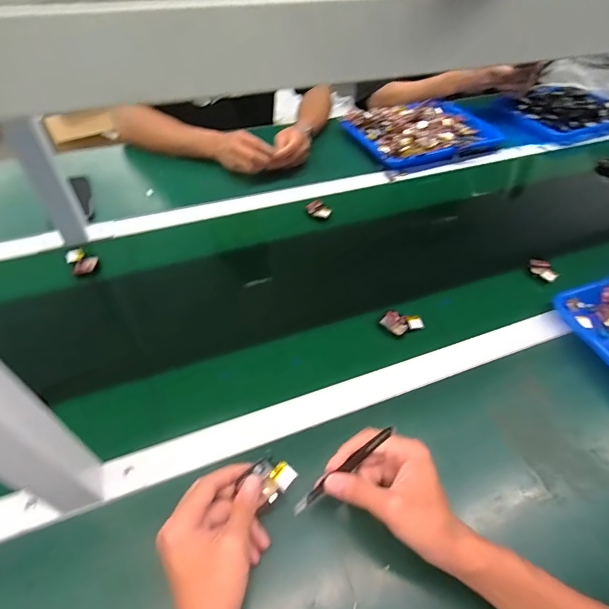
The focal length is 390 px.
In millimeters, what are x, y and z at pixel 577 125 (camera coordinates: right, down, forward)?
(699, -458, 993)

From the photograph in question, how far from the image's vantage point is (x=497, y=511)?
41.3 centimetres

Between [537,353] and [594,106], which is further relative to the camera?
[594,106]

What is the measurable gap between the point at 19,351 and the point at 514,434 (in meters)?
0.786

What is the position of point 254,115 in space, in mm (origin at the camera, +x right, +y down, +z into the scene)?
(-140, -531, 1089)

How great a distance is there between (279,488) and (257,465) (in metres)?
0.031

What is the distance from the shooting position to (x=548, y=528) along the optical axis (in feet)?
1.321

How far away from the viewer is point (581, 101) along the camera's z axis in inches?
41.95

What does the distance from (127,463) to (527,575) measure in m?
0.393

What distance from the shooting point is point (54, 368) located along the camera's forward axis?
2.392 feet

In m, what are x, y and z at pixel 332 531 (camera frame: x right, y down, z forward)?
(0.028, 0.227, 0.388)

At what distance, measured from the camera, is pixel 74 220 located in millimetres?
621

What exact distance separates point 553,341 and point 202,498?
1.650ft

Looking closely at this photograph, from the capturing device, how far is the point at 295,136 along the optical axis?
79.4 centimetres

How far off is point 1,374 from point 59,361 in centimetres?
53.4

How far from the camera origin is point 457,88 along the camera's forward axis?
1.095 meters

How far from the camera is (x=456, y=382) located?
487 millimetres

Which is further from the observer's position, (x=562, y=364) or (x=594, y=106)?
(x=594, y=106)

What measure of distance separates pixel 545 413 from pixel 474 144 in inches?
25.31

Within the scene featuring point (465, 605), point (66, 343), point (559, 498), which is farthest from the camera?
point (66, 343)

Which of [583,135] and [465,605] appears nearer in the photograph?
[465,605]

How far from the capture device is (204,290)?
92.2 centimetres

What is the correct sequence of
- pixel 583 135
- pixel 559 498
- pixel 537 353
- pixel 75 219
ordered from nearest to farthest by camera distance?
pixel 559 498
pixel 537 353
pixel 75 219
pixel 583 135
